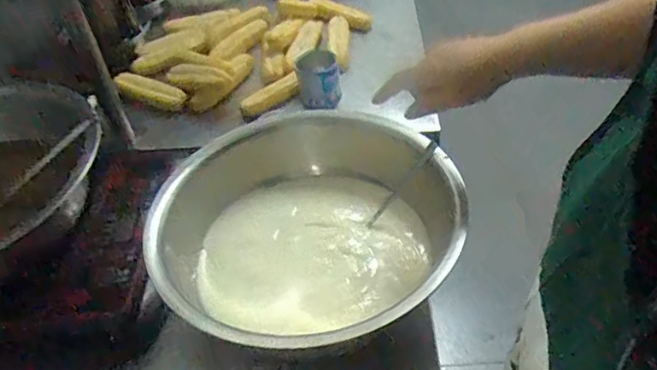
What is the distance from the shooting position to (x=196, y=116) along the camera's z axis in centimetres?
90.9

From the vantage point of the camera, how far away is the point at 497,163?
2.111ft

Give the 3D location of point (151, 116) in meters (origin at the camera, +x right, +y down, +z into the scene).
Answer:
(-0.268, -0.103, 0.857)

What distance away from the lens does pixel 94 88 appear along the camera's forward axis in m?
0.889

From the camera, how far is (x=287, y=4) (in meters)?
1.073

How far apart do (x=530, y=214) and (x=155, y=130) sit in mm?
569

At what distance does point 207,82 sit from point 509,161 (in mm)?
498

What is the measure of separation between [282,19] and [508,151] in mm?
552

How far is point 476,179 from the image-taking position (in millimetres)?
642

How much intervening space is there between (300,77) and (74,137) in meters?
0.358

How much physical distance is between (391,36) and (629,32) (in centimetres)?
62.3

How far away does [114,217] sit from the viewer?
0.626 metres

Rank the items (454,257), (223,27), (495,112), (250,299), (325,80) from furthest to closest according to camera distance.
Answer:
(223,27)
(325,80)
(495,112)
(250,299)
(454,257)

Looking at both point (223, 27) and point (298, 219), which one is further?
point (223, 27)

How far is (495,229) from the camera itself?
62.7 centimetres

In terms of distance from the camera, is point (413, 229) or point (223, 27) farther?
point (223, 27)

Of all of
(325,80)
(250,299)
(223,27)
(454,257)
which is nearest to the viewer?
(454,257)

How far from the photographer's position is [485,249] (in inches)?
24.46

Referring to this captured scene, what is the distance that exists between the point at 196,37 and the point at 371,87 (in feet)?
1.095

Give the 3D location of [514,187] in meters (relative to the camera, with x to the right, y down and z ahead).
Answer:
(0.217, 0.003, 0.638)

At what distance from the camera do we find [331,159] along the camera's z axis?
668 mm

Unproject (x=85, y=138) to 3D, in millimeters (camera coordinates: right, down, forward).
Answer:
(-263, -50, 617)
